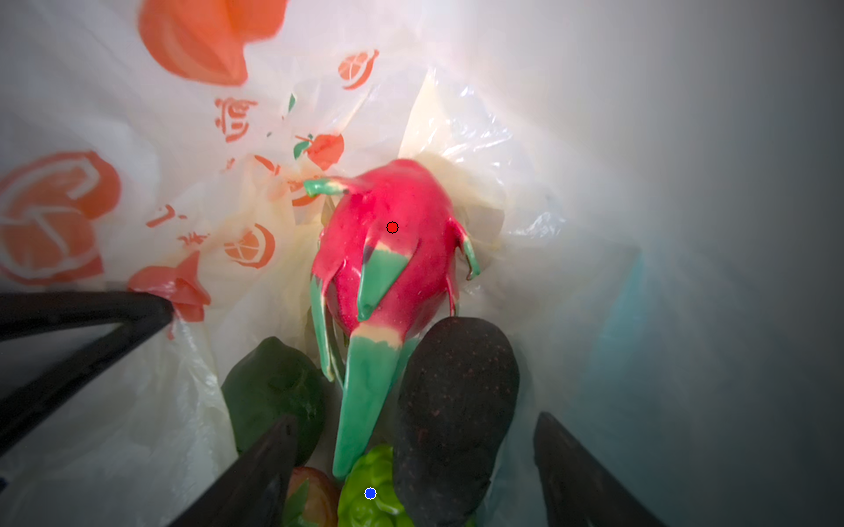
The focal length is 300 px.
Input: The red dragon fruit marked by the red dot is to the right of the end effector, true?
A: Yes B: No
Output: B
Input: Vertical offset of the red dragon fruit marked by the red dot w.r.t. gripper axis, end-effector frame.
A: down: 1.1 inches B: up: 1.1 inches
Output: B
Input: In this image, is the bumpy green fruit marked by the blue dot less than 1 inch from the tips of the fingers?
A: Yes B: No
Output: B
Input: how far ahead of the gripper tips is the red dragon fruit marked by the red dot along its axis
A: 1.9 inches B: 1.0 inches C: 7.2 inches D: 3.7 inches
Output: D
